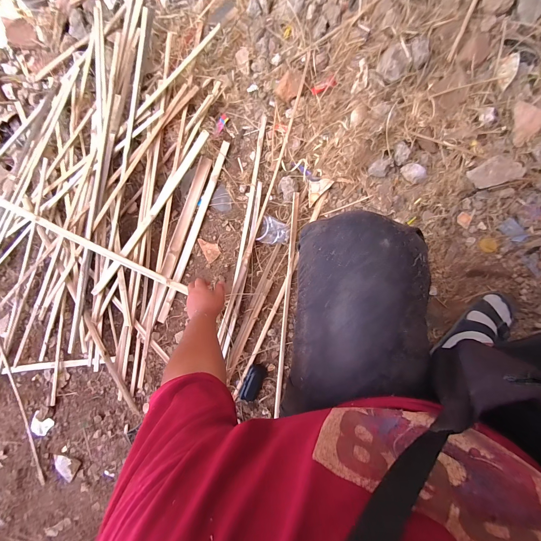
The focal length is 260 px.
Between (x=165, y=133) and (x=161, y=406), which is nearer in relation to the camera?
(x=161, y=406)

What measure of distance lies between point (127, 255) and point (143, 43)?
0.585 m

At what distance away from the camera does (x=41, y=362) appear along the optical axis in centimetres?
87.9

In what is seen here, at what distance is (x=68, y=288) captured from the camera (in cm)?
81.0

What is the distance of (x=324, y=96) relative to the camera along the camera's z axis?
2.273ft

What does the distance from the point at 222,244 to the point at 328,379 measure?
539mm

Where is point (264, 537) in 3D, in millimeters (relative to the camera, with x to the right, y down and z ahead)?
(-4, 186, 183)

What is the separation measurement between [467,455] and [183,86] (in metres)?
0.952

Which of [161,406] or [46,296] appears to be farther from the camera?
[46,296]

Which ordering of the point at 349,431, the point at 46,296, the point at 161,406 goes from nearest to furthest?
the point at 349,431
the point at 161,406
the point at 46,296

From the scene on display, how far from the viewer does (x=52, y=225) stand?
2.437 feet

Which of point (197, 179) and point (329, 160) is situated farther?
point (197, 179)

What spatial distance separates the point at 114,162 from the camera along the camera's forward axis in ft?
2.522

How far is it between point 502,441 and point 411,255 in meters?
0.221

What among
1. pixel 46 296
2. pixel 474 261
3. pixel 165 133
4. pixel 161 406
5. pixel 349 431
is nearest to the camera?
pixel 349 431

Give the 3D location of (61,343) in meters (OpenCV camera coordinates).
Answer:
(-0.683, 0.239, 0.859)

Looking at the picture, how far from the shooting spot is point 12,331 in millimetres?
876

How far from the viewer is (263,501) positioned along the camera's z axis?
0.204 meters

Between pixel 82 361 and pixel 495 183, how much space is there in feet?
4.215

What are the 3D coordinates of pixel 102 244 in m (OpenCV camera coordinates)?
(-0.505, -0.079, 0.790)

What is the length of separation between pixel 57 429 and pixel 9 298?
0.464m

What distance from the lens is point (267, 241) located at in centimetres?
75.5

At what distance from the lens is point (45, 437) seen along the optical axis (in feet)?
2.886
